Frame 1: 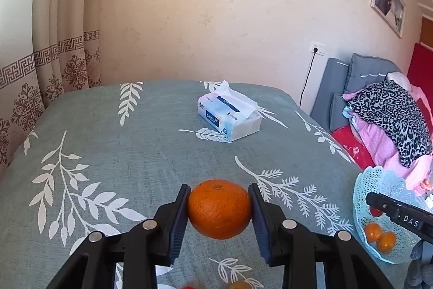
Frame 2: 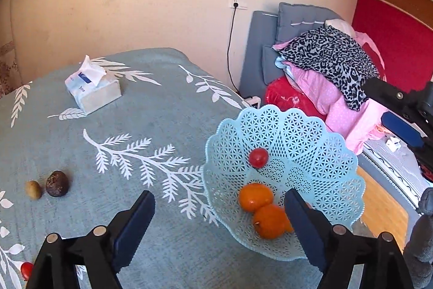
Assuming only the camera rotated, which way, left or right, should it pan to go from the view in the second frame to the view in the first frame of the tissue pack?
left
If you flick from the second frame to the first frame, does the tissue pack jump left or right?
right
